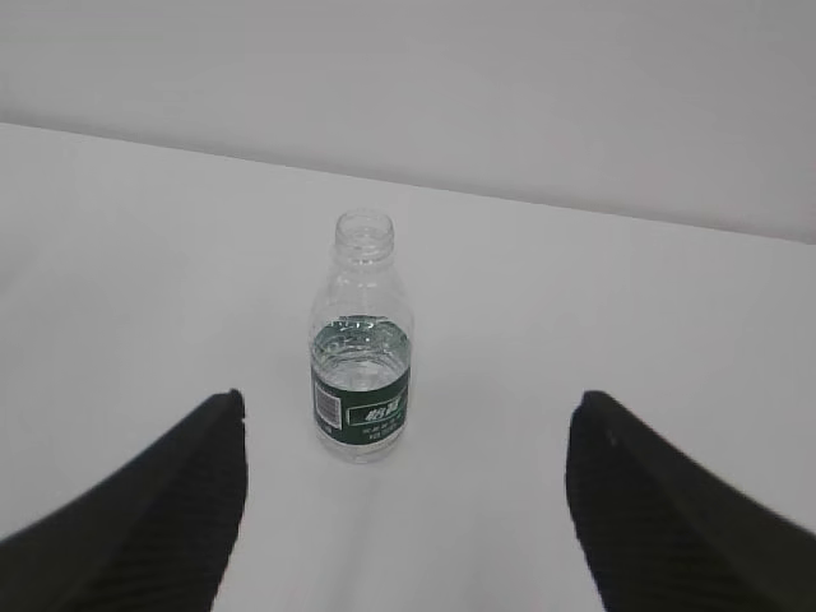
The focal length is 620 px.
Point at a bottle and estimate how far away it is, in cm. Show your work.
Location: (361, 325)
Opposite edges: (309, 332), (411, 338)
Apparent size = sqrt((411 - 309)^2 + (338 - 332)^2) = 102 px
True size: about 5.7 cm
Distance = focal length * true size / apparent size = 620 * 5.7 / 102 = 34.6 cm
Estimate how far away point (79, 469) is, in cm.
38.8
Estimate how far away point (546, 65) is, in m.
0.552
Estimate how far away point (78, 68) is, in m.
0.644
